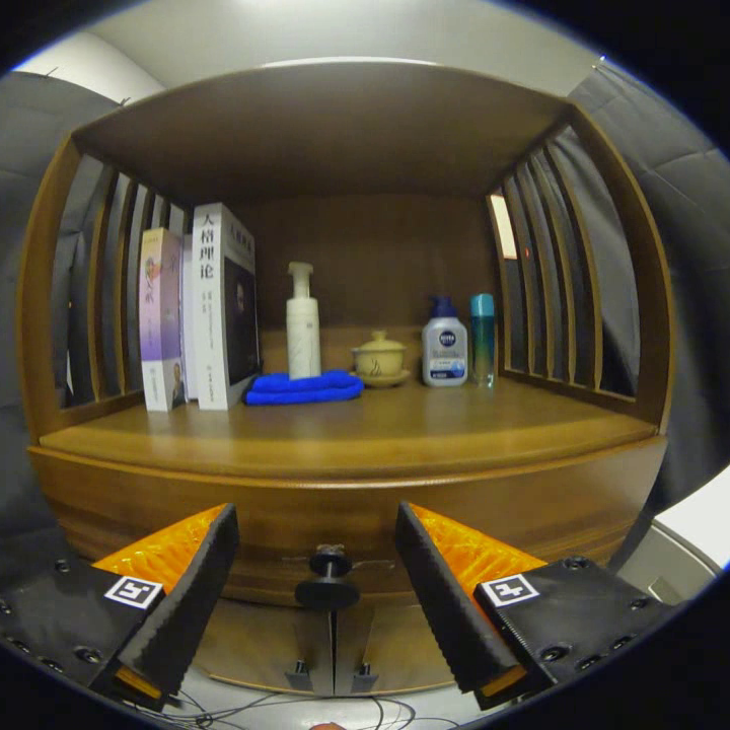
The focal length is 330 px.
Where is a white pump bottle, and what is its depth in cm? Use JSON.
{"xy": [303, 325], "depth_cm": 41.9}
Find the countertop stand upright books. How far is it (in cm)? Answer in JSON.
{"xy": [203, 309], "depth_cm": 33.5}
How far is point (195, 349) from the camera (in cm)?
34.2
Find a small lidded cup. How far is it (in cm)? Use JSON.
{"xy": [381, 358], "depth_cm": 43.0}
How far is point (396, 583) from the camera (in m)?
0.175
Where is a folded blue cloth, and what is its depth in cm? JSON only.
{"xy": [305, 387], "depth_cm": 37.4}
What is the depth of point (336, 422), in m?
0.288
